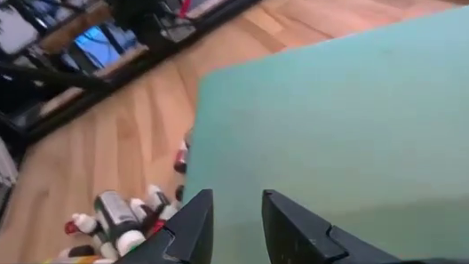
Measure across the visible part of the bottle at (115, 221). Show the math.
Physical size ≈ 3.7 cm
Edge pixels: (104, 229), (132, 211)
Size in pixels = √((132 - 104)² + (229 - 211)²) = 33 px
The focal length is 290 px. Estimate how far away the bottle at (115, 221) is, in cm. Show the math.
Distance = focal length · physical size / size in pixels = 290 · 3.7 / 33 = 32.5 cm
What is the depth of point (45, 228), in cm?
41.1
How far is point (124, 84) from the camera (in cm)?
61.5
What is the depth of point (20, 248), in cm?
40.8
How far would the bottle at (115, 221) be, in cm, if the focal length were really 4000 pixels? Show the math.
Distance = focal length · physical size / size in pixels = 4000 · 3.7 / 33 = 448.5 cm
